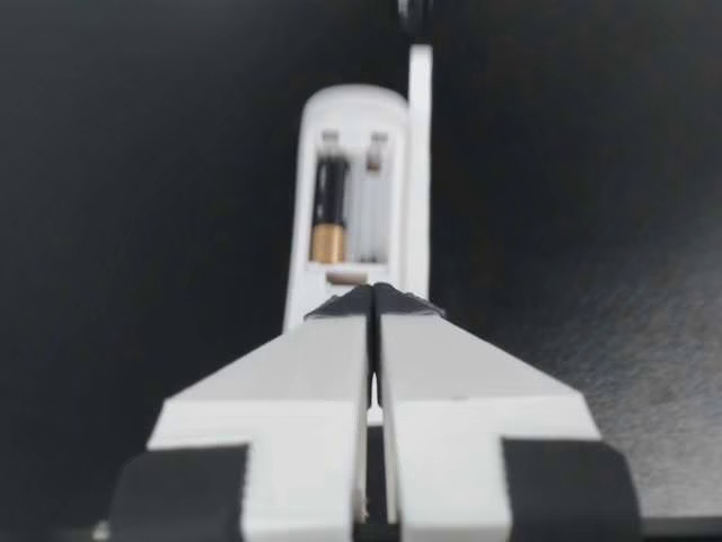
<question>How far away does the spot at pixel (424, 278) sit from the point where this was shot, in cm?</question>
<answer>28.4</answer>
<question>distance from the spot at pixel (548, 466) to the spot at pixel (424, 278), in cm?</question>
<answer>22.6</answer>
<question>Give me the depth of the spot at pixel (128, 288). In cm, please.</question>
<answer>28.9</answer>
